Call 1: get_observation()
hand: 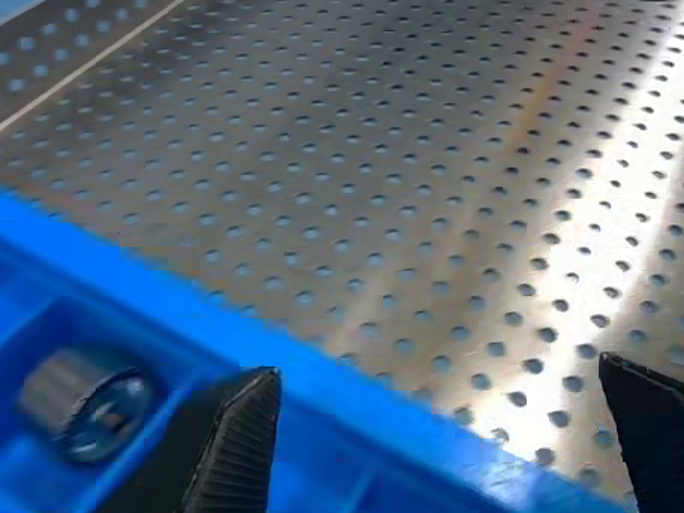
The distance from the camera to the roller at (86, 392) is 166 millimeters.
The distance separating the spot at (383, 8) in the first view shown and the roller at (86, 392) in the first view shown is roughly 302 millimeters.
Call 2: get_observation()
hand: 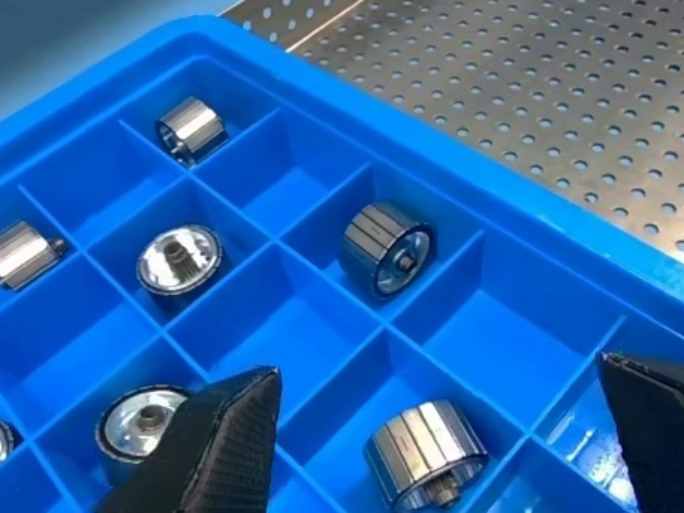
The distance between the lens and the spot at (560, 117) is 307 millimeters.
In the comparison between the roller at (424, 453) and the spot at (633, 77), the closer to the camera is the roller at (424, 453).
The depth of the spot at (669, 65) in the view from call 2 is 322 millimeters.
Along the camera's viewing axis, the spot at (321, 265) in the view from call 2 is 245 millimeters out.
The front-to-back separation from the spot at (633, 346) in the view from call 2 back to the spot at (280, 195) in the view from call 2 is 100 millimeters.
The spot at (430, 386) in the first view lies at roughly 208 millimeters from the camera.
